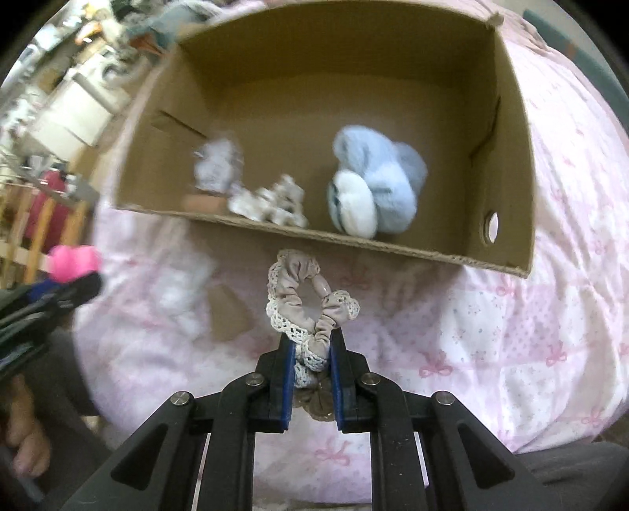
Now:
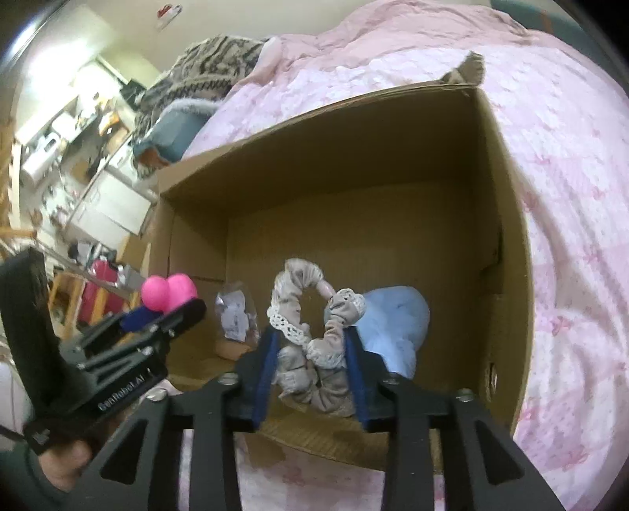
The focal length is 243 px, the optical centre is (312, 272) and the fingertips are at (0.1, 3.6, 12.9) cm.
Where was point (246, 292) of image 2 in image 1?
[235, 141]
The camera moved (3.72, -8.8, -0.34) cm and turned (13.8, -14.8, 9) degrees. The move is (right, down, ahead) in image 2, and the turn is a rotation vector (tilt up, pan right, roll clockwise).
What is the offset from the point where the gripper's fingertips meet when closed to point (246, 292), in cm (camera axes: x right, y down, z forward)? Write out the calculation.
In image 1: (235, 141)
Lens distortion: too large to triangulate
Depth by eye ≈ 25.7 cm
Right of the camera ≈ -7.2 cm
Down from the camera ≈ 2.2 cm
From the fingertips = (right, down, depth) - fingertips = (-7.2, 2.2, 25.7) - (0.1, 3.6, 12.9) = (-7.3, -1.4, 12.8) cm
Would the fingertips close on that exact spot? no
